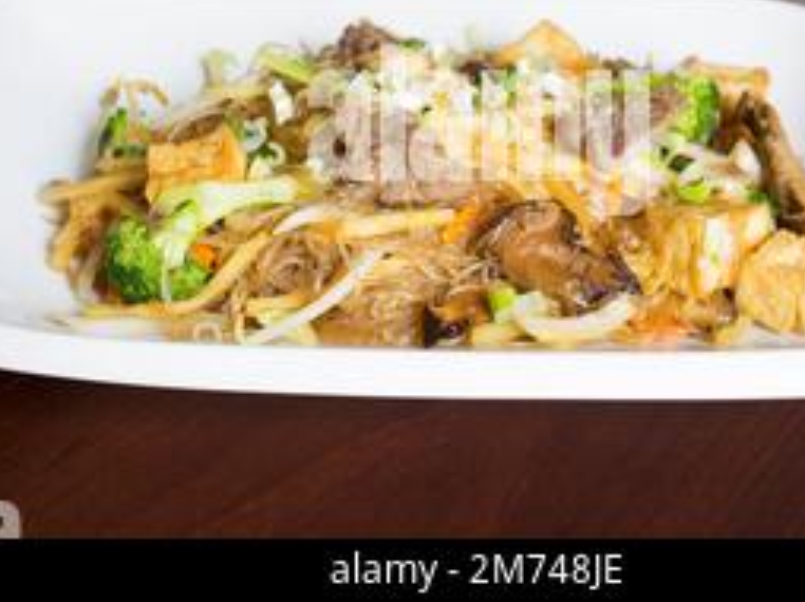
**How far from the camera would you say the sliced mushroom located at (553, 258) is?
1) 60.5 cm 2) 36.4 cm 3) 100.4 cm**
1

